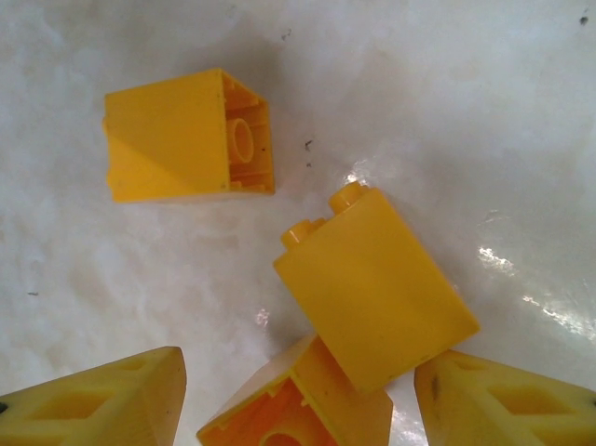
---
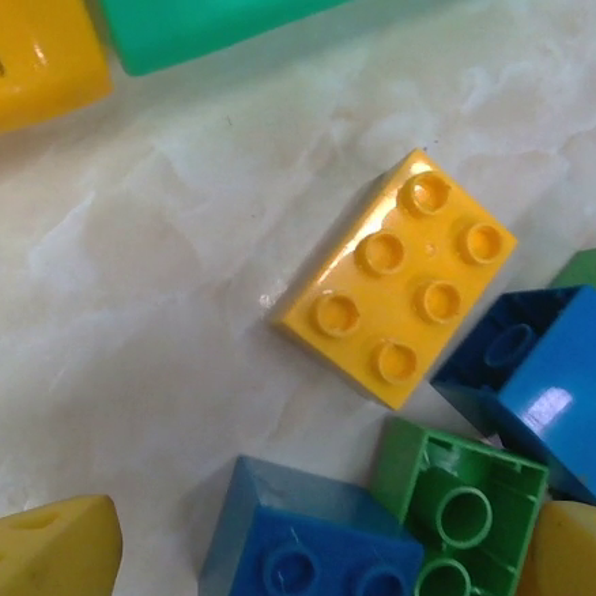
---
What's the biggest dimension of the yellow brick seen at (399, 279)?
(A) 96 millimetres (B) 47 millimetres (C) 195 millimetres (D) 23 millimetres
B
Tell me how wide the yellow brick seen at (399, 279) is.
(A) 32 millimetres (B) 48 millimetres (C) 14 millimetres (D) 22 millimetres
A
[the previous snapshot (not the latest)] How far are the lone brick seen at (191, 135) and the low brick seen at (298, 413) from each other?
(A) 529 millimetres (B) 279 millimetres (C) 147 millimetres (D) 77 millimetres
D
